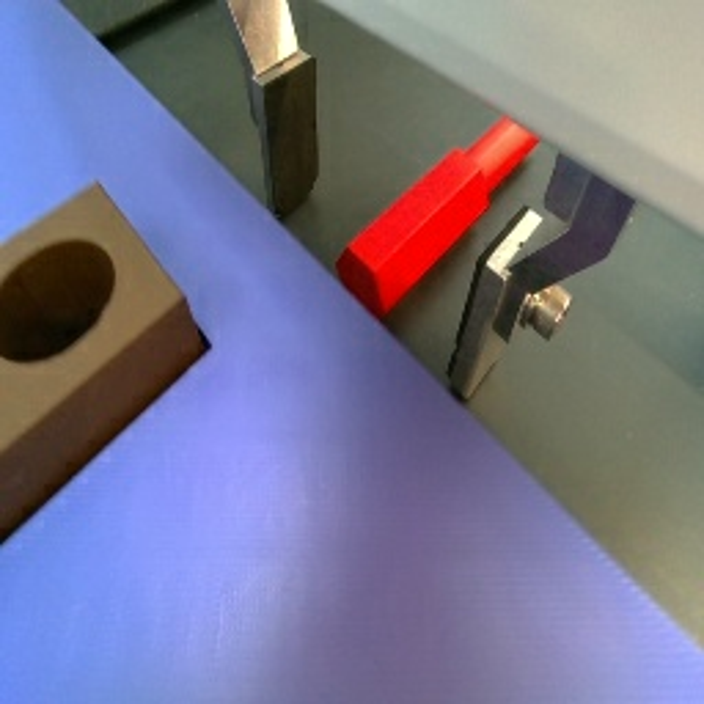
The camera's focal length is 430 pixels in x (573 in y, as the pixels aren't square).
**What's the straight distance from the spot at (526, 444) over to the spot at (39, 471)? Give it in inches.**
4.6 in

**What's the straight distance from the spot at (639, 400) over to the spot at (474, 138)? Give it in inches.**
4.2 in

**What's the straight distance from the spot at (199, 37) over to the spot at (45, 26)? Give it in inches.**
4.7 in

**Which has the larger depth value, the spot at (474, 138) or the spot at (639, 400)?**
the spot at (474, 138)

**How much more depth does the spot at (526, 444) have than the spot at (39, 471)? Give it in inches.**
2.5 in

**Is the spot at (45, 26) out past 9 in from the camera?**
no

